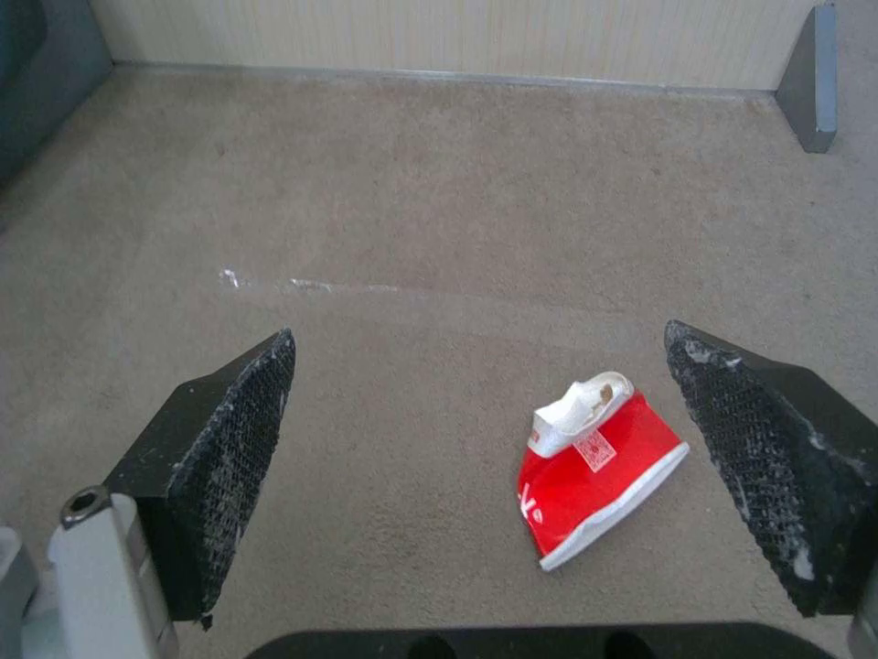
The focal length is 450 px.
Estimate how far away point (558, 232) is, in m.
0.574
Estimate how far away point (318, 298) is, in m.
0.512
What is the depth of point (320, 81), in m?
0.778
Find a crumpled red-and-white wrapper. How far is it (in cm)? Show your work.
Pixel: (594, 476)
Edge pixels: (520, 511), (651, 408)
Size in the image = √((651 − 520)² + (511 − 408)²) = 167 px
True size ≈ 14.6 cm
Distance = focal length × true size / size in the image = 450 × 14.6 / 167 = 39.3 cm
